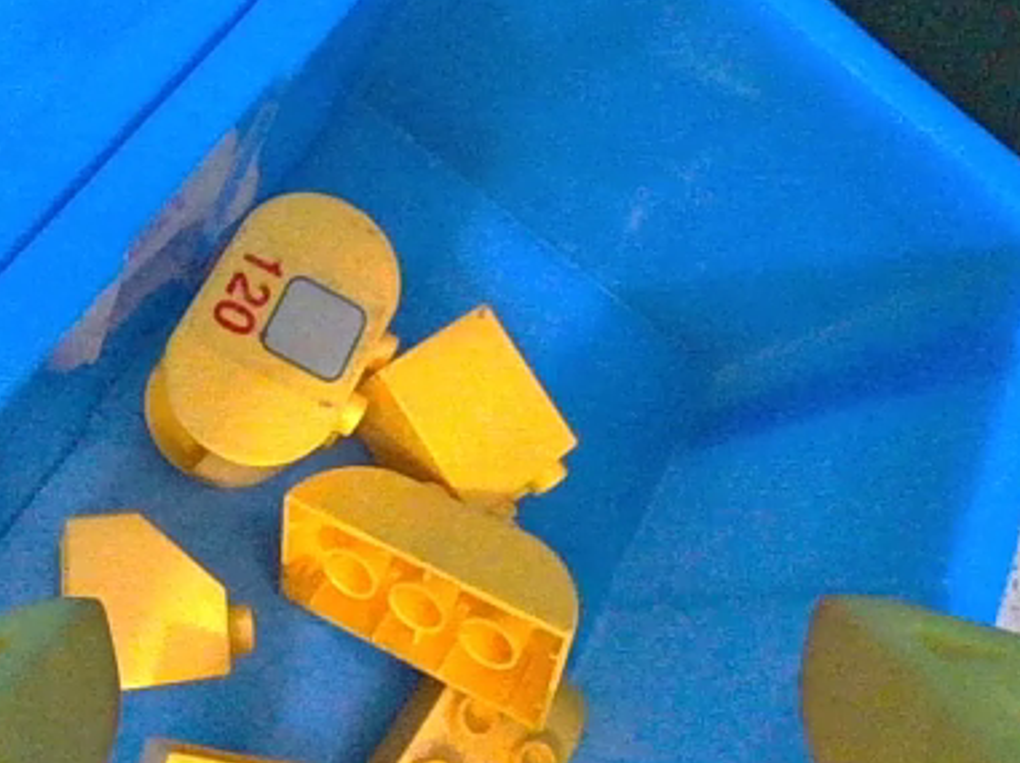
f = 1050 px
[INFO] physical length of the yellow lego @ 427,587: 6.3 cm
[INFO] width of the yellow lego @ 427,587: 3.6 cm
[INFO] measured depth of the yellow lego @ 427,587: 20.8 cm
